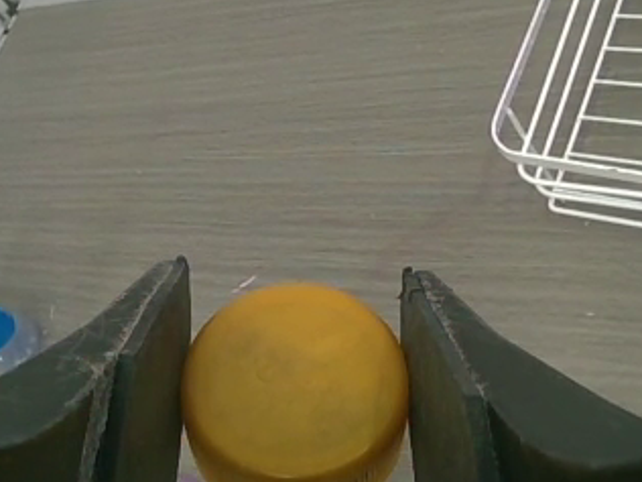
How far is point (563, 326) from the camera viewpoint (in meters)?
0.503

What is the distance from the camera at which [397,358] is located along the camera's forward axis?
0.450ft

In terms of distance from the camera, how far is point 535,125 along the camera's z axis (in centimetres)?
57.5

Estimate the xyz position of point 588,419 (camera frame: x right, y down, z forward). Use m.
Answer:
(0.027, 0.018, 0.081)

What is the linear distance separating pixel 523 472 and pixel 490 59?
23.02 inches

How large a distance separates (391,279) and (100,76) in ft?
1.373

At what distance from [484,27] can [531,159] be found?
0.779 ft

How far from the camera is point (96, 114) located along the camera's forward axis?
0.784 meters

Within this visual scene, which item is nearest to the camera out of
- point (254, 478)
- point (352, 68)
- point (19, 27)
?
point (254, 478)

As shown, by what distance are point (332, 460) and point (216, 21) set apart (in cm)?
70.8

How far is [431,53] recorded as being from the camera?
0.646 metres

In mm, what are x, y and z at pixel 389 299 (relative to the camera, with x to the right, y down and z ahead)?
(47, 41, 561)

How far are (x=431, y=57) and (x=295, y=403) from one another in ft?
1.808

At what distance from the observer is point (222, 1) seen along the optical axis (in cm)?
78.9

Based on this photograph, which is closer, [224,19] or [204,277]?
[204,277]

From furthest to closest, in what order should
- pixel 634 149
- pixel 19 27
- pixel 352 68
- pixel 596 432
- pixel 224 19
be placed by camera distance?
pixel 19 27 > pixel 224 19 > pixel 352 68 > pixel 634 149 > pixel 596 432

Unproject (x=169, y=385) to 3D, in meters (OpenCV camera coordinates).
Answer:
(-0.023, 0.022, 0.122)

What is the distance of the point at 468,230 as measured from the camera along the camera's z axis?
1.837ft

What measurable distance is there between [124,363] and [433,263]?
1.555 ft

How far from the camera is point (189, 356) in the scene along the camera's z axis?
13.8 cm

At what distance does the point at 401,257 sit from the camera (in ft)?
1.876

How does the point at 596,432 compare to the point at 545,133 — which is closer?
the point at 596,432

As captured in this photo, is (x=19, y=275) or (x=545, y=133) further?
(x=19, y=275)
